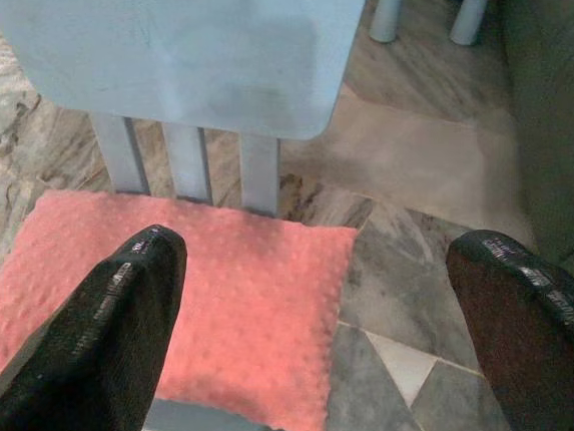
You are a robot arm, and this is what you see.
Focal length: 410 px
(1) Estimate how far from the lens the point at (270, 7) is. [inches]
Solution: Roughly 13.2 inches from the viewpoint.
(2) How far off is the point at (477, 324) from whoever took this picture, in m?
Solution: It's about 0.091 metres away.
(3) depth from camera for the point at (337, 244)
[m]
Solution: 0.479 metres from the camera.
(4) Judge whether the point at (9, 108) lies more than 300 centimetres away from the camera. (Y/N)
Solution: N
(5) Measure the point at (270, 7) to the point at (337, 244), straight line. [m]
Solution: The distance is about 0.261 metres.
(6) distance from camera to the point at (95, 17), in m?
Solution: Roughly 0.371 metres.
